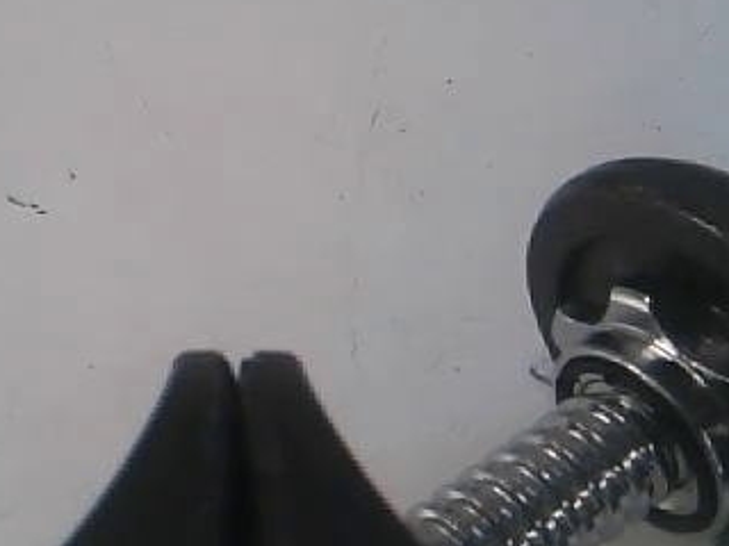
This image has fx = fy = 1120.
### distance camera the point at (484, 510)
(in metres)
Somewhere near 0.199 m.

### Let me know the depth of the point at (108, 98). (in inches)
The point at (108, 98) sits about 13.3 in away.

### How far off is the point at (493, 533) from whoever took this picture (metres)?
Depth: 0.196 m.

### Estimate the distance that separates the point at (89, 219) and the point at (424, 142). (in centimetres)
About 10.0 cm, straight-line.

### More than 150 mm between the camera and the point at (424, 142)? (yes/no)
Yes.

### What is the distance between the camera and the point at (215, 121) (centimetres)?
Depth: 33.3 cm.

